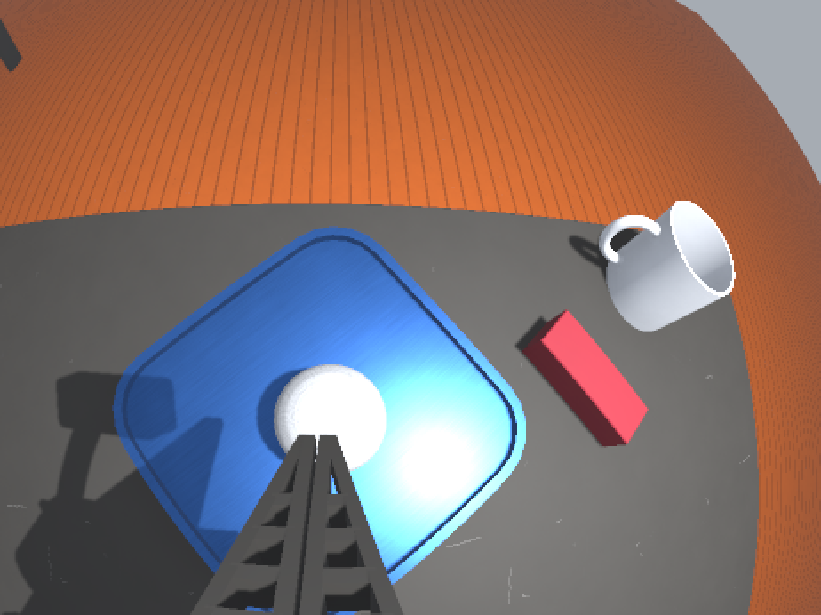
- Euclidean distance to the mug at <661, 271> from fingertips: 11.8in.
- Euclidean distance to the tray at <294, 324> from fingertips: 7.3in.
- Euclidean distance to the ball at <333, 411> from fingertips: 3.9in.
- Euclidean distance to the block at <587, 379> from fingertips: 9.2in.
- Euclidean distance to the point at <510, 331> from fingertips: 9.3in.
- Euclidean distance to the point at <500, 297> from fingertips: 9.6in.
